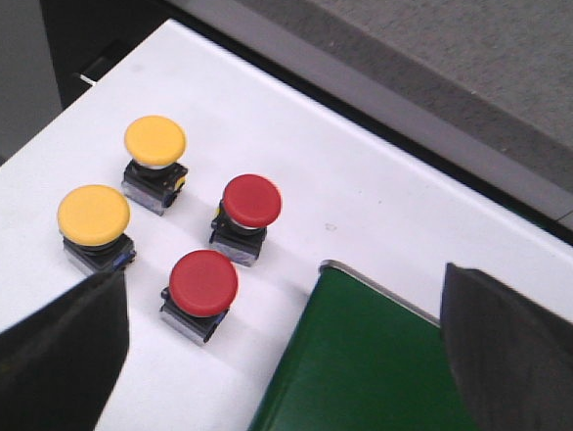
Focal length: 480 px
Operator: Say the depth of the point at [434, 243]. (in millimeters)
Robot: 415 mm.
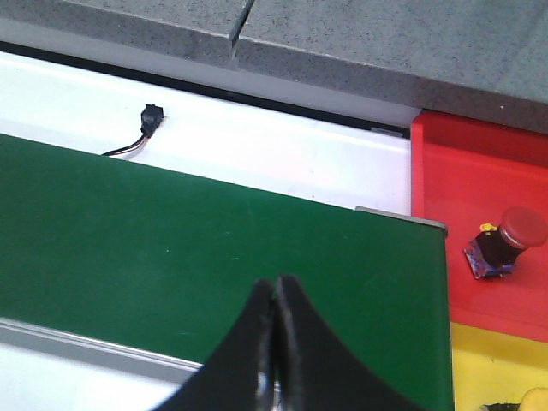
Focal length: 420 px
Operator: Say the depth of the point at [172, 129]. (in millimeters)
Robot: 485 mm.
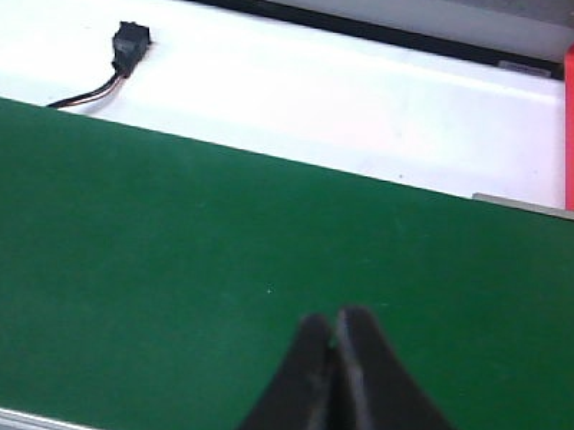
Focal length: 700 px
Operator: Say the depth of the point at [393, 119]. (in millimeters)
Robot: 466 mm.
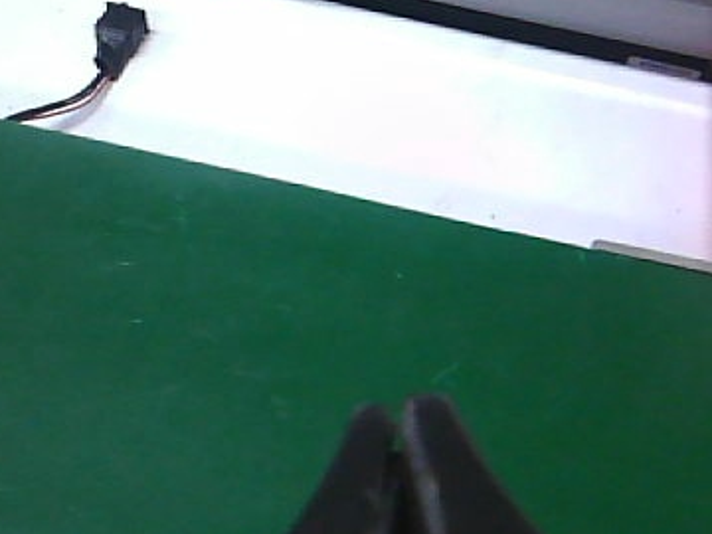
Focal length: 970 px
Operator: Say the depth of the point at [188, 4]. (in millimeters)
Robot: 508 mm.
